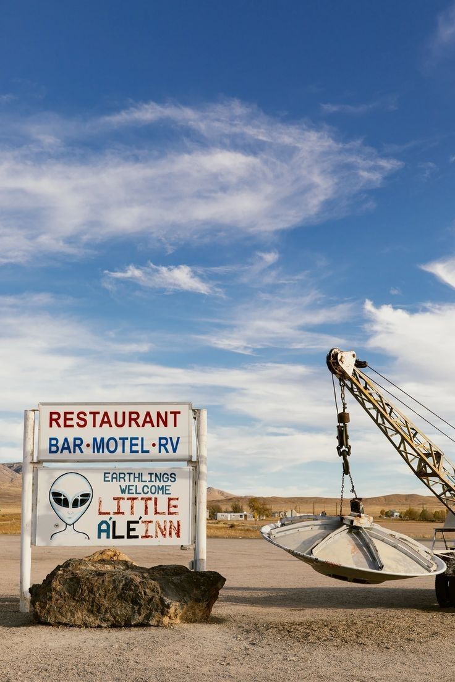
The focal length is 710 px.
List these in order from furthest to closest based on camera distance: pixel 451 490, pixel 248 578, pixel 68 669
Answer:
pixel 248 578 → pixel 451 490 → pixel 68 669

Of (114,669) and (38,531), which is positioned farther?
(38,531)

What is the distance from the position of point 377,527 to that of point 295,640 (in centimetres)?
466

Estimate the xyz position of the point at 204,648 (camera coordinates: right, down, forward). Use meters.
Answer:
(-0.37, 5.10, 11.73)

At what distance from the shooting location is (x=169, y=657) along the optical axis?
11.0 m

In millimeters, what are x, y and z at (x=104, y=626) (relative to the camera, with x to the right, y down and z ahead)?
(-2303, 5339, 13195)

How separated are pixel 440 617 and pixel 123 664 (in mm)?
8143

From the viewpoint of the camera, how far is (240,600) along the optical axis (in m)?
18.2

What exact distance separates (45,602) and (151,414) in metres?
4.32

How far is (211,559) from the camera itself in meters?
32.9

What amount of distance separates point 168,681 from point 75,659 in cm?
193

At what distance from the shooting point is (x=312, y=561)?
47.3 ft

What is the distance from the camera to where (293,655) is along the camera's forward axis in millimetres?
11344

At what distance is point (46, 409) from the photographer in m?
15.4

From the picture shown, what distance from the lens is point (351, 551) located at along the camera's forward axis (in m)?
15.1

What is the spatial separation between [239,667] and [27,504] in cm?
642

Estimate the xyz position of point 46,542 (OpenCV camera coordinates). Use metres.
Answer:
(-3.82, 4.25, 14.93)

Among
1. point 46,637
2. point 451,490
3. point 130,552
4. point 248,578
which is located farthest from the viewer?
point 130,552

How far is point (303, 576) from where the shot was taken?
26.1 m

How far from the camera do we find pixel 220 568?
28.6 meters

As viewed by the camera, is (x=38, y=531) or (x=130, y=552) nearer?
(x=38, y=531)

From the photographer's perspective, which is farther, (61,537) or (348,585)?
(348,585)

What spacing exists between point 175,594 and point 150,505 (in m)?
2.11
